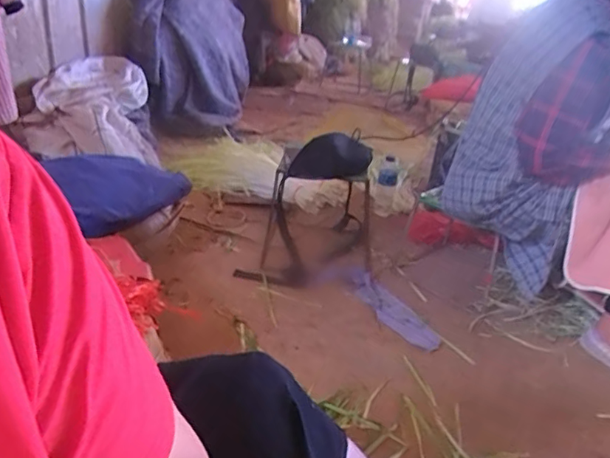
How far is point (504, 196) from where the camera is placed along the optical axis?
3.876 ft

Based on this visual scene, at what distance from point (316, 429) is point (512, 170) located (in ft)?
2.662

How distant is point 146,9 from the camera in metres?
2.272

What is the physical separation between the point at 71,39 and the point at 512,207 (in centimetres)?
171.4

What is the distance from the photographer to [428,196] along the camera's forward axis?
1.431 meters

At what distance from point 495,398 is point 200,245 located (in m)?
0.895

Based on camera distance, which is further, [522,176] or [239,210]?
[239,210]

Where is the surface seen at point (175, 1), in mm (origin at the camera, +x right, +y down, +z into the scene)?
(-561, -985, 2318)

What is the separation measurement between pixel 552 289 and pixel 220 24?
1.899m

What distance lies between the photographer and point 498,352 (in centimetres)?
128.2

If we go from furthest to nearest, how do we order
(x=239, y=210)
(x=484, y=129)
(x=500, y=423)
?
(x=239, y=210) > (x=484, y=129) > (x=500, y=423)

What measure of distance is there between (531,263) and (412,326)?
0.322 metres

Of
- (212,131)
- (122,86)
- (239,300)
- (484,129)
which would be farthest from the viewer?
(212,131)

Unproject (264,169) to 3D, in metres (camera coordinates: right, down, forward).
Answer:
(-0.146, -0.212, 1.912)

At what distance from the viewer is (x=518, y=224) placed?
4.052 feet

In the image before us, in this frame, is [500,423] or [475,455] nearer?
[475,455]

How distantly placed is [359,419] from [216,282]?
584 mm

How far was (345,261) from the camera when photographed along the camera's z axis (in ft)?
5.510

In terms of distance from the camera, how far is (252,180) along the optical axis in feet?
6.353

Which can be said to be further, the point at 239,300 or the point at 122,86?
the point at 122,86

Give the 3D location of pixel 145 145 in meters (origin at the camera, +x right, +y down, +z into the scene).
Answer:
(-0.563, -0.293, 1.888)

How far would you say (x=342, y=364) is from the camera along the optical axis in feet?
3.804

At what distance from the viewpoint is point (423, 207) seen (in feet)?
6.151
